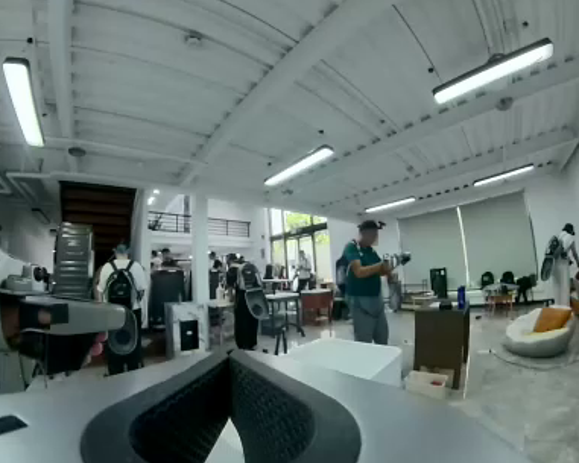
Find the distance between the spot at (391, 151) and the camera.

3.09 m

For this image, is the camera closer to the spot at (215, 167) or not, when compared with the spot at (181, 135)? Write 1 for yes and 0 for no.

0

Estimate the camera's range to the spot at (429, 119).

2.68 m

